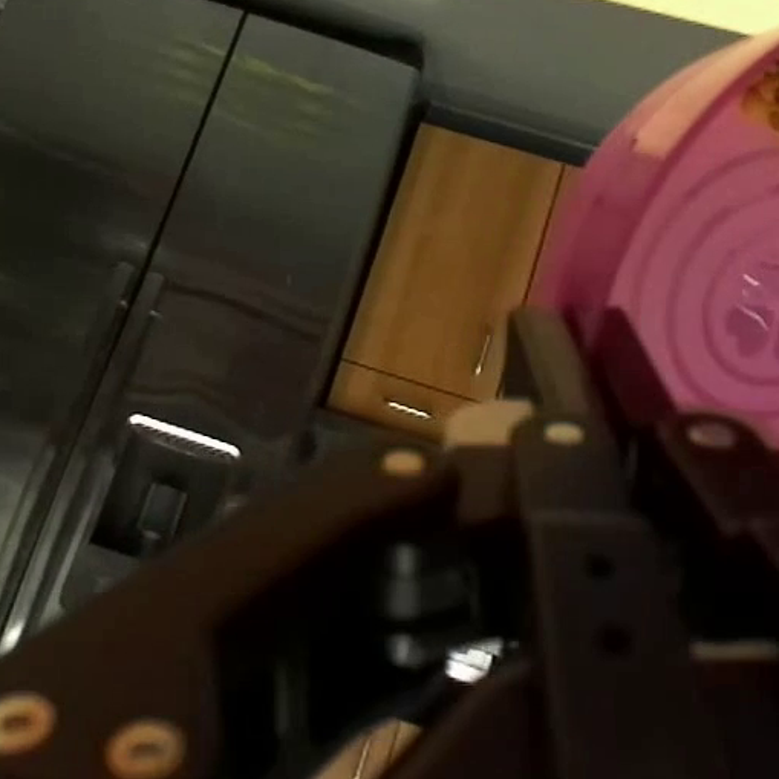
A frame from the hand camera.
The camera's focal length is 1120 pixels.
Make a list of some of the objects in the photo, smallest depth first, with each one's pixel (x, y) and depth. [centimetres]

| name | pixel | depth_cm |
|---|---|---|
| wooden cabinet | [401, 404] | 252.1 |
| wooden cabinet | [461, 242] | 262.4 |

